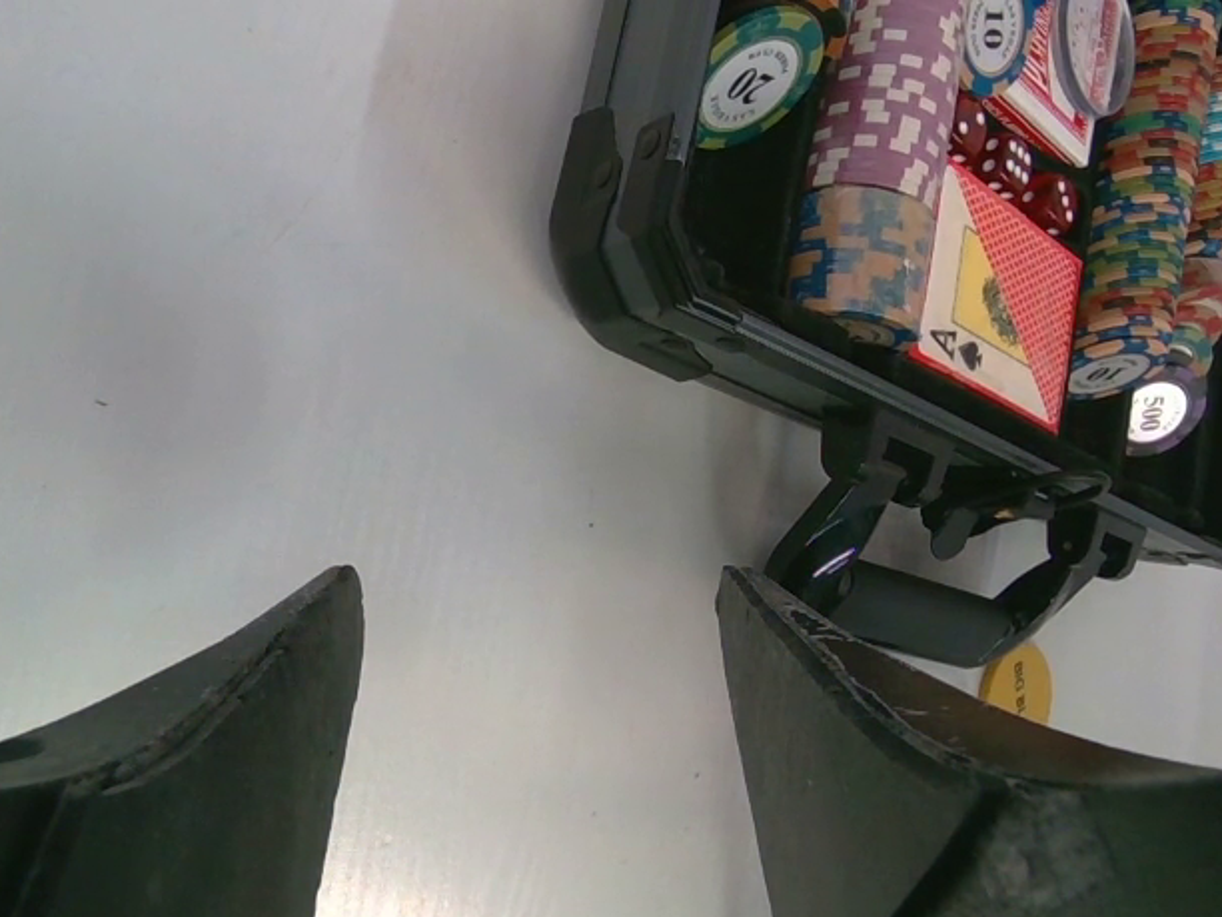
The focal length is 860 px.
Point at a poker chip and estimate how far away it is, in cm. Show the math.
Position in the image: (1171, 400)
Edge pixels: (1164, 451), (1172, 365)
Apparent size = √((1172 − 1164)² + (451 − 365)²) = 86 px
True size ≈ 3.6 cm
Distance from the camera = focal length × true size / apparent size = 860 × 3.6 / 86 = 36.0 cm
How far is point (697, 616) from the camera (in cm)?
24.3
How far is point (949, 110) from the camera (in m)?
0.22
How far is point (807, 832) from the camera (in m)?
0.10
